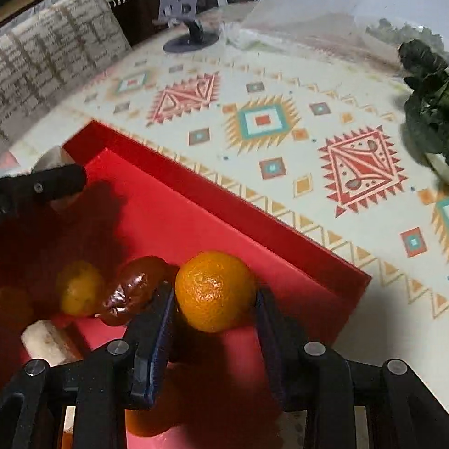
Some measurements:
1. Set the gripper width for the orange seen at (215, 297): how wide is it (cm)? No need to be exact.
3 centimetres
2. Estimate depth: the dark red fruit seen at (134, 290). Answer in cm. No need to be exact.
13 centimetres
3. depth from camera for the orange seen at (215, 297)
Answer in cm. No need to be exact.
11 centimetres
